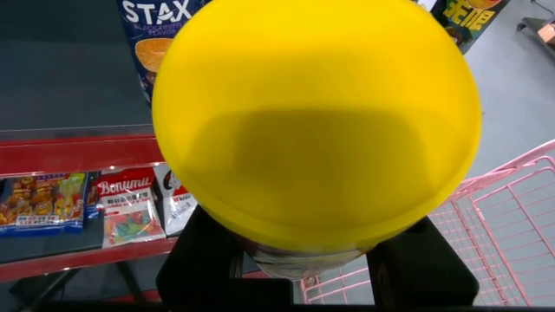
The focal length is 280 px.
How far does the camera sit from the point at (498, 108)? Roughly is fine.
197 cm
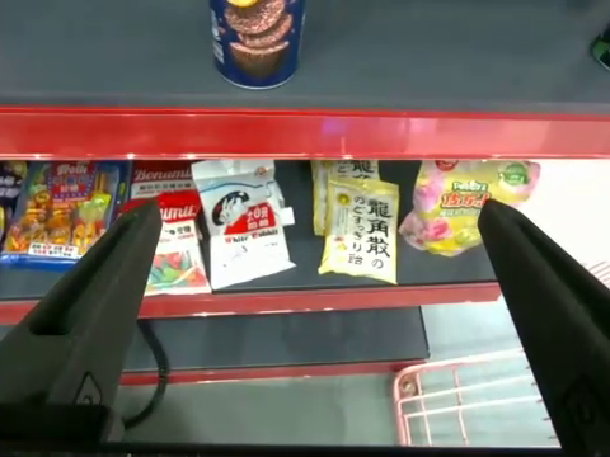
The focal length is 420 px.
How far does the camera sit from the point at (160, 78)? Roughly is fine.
32 cm
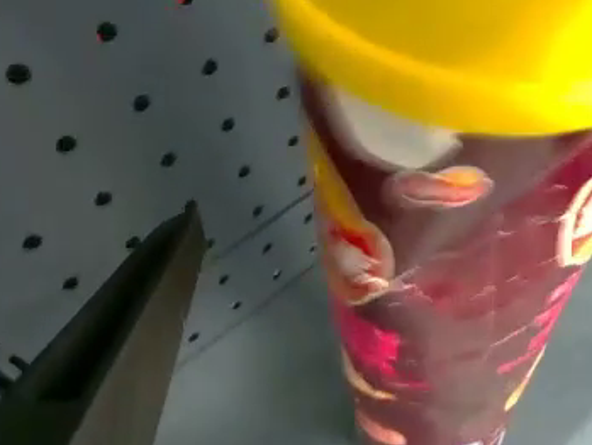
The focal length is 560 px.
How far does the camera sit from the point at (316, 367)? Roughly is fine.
27 cm
